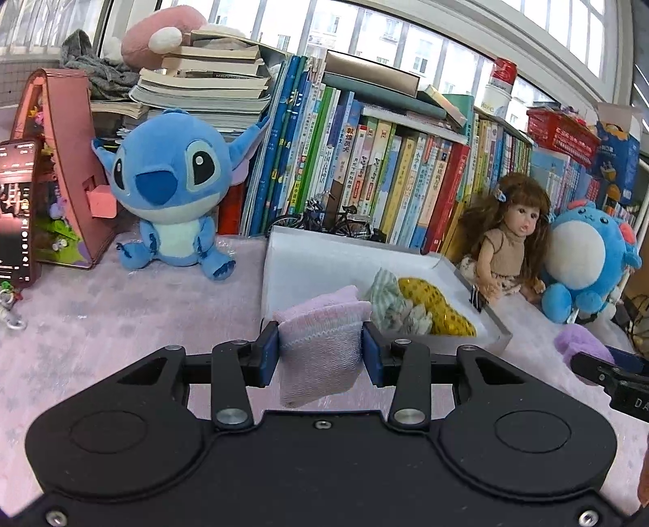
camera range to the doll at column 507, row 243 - 47 cm
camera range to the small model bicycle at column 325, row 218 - 51 cm
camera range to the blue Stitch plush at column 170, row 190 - 27 cm
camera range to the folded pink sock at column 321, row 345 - 13 cm
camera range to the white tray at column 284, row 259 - 43 cm
